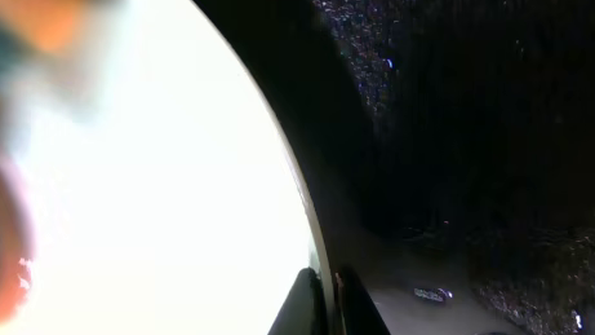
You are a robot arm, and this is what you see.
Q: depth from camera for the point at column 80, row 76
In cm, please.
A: 10.0cm
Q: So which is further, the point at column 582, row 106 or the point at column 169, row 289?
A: the point at column 169, row 289
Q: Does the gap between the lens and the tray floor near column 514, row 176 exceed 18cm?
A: no
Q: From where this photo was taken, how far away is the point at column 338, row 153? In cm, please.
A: 9.0cm
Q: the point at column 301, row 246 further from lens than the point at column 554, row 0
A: yes
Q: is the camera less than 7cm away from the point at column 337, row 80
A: no
